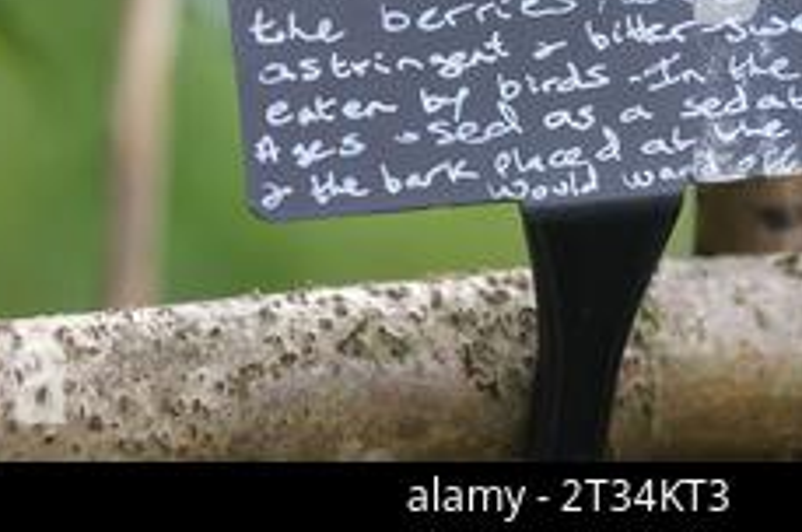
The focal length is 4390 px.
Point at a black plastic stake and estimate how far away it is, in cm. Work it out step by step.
Location: (586, 313)
Endpoints: (558, 460), (611, 204)
Size in pixels = sqrt((611 - 558)**2 + (460 - 204)**2) = 261 px
Physical size ~ 4.6 cm
Depth = focal length * physical size / size in pixels = 4390 * 4.6 / 261 = 77.4 cm
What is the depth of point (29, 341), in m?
0.75
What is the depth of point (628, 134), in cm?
77.6
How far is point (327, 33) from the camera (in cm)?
76.4
